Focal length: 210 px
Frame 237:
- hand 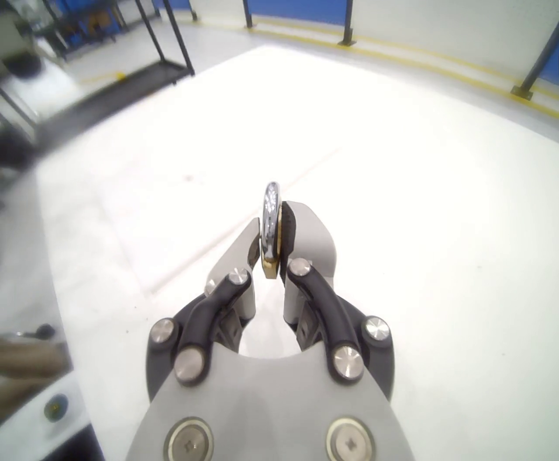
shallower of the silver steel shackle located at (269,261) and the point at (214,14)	the silver steel shackle located at (269,261)
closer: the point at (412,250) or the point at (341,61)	the point at (412,250)
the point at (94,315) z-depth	7.8 inches
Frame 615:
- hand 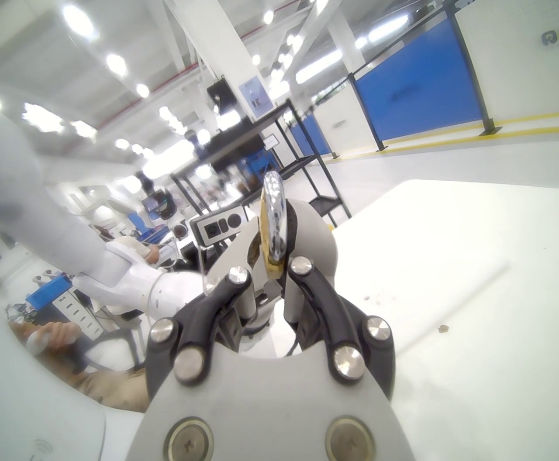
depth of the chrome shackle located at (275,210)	3.6 inches
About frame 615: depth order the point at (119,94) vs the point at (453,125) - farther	the point at (119,94)
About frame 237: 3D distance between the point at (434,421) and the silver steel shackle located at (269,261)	6.6 inches
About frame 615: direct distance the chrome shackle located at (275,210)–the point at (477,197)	21.6 inches
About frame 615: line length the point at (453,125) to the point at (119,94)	258.9 inches
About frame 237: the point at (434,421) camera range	5.2 inches
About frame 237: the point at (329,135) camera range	12.0 inches
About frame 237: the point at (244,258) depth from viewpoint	3.8 inches
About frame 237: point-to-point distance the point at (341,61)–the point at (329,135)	73.5 inches
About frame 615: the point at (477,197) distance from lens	17.0 inches
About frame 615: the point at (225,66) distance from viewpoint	143.9 inches
